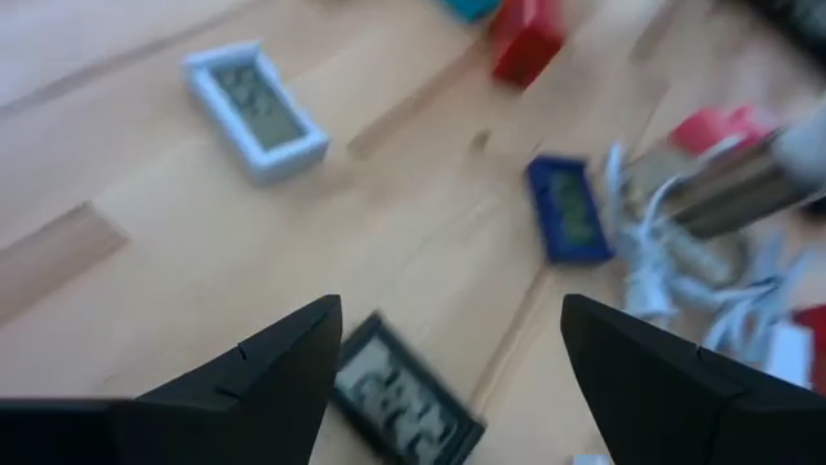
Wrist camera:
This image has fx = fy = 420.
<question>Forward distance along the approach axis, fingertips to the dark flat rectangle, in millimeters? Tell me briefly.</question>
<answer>Approximately 29 millimetres.</answer>
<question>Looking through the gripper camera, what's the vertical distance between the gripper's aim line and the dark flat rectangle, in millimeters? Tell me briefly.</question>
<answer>55 millimetres down in the tool frame.</answer>
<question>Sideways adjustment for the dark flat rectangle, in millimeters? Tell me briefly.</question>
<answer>Roughly 15 millimetres to the left.</answer>
